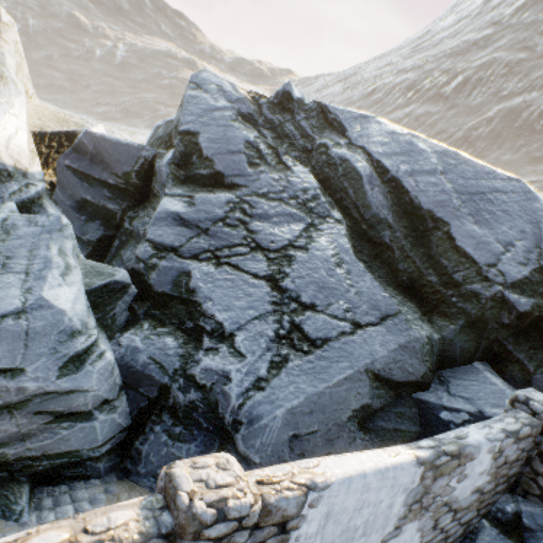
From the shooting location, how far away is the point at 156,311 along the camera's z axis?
9.20 meters

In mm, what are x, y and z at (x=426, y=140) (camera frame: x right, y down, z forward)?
(4268, -3532, 12824)

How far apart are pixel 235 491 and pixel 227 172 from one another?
8.82m

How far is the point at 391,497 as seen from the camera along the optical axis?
519 centimetres

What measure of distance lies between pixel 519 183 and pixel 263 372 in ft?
29.1

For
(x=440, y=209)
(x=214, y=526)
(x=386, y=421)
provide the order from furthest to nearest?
1. (x=440, y=209)
2. (x=386, y=421)
3. (x=214, y=526)

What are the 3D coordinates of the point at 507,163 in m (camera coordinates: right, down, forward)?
(33.58, -15.07, 65.27)

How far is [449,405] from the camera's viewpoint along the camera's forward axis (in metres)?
8.64

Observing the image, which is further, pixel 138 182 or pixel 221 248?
pixel 138 182

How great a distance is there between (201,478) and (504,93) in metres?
86.0

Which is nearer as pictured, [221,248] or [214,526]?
[214,526]

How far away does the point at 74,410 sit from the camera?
6.99m

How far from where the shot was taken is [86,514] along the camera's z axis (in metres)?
3.52

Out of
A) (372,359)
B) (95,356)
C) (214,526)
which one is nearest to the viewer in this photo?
(214,526)

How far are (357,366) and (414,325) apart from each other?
5.41 feet

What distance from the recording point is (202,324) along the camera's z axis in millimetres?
8582

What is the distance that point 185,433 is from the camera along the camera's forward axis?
25.4ft

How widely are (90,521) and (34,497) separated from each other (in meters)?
4.61

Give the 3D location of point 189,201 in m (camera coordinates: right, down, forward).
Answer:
(-1.79, -1.52, 10.78)

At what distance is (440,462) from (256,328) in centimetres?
380

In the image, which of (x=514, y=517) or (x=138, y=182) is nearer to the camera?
(x=514, y=517)

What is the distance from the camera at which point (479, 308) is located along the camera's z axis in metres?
9.38

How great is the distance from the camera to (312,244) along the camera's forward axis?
9.81 m
